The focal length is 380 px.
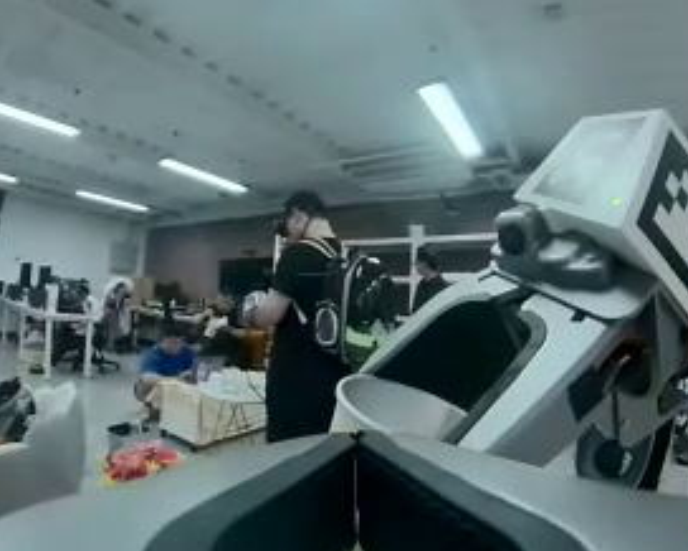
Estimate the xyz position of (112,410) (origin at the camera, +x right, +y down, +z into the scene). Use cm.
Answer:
(-222.5, 133.2, 333.1)

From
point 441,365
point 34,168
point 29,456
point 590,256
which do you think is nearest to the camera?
point 590,256

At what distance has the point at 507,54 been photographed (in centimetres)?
240.9

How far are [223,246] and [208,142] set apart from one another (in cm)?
158.5

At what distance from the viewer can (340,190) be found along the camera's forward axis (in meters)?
5.37

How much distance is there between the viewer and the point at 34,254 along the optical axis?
477.1cm

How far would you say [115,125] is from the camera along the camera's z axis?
12.955 feet

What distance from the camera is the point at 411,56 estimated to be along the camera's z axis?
8.544ft

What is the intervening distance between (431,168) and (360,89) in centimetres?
156.3

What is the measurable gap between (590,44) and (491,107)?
910 millimetres

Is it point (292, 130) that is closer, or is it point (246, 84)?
point (246, 84)

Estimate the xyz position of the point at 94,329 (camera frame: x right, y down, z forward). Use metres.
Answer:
(-3.385, 0.782, 4.731)

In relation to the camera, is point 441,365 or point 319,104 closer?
point 441,365

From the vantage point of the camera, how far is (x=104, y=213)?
5510 mm

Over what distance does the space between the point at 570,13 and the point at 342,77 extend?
1806mm

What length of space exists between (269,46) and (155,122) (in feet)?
6.62

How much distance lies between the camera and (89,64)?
2719 mm

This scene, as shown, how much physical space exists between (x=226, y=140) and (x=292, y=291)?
367.0cm

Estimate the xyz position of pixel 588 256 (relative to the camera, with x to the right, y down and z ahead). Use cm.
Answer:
(10.6, -0.7, 14.9)

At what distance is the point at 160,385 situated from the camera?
2.90 m

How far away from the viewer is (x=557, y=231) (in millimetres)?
176

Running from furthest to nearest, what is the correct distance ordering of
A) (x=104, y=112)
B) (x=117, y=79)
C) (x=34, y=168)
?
(x=34, y=168), (x=104, y=112), (x=117, y=79)

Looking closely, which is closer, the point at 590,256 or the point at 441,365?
the point at 590,256
